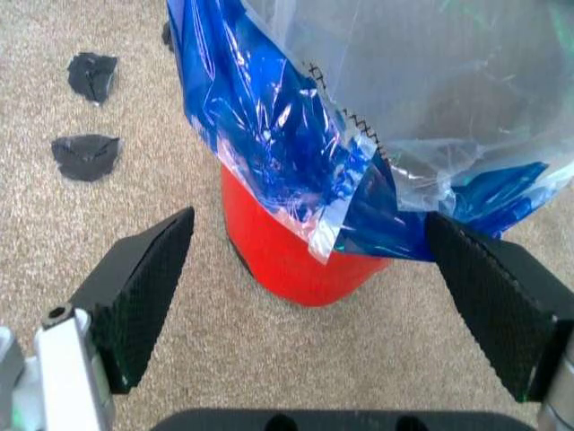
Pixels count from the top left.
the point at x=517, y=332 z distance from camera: 7.9cm.
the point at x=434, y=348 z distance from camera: 30.8cm.
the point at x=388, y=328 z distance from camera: 30.7cm.
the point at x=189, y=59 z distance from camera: 11.7cm.
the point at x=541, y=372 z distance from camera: 7.5cm.
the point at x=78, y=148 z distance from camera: 30.3cm.
